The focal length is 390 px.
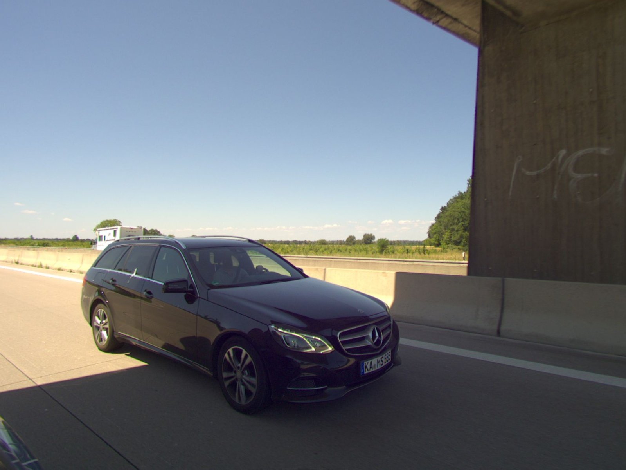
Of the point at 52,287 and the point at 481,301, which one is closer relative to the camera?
the point at 481,301

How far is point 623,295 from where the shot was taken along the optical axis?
5.06 metres

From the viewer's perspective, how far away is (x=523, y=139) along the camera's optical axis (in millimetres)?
6555

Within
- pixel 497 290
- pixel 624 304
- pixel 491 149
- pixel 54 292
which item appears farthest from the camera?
pixel 54 292

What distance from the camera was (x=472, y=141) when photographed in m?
7.05

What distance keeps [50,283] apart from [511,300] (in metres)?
14.4

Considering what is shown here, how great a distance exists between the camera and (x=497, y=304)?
6006 millimetres

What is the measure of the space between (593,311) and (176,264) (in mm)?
6365

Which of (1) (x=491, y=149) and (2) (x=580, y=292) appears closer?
(2) (x=580, y=292)

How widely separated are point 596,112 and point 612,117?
0.22m

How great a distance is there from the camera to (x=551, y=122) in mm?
6275

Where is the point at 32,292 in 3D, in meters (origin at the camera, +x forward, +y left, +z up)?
(11.07, 8.04, -1.60)

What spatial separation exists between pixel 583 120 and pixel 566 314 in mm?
2871

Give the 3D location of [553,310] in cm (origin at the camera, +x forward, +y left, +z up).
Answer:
(552, -336, -103)

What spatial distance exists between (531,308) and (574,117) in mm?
2941

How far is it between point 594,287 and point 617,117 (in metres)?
2.43

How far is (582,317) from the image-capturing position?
5290 millimetres

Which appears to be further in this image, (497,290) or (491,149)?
(491,149)

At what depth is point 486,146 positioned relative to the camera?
6.88 metres

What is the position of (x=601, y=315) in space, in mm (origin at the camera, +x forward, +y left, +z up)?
(5155, -3764, -1013)

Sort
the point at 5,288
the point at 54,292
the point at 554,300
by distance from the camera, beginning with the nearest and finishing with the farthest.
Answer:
the point at 554,300
the point at 54,292
the point at 5,288

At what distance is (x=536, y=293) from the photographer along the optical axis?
569cm

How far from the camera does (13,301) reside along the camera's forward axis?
9.40 meters
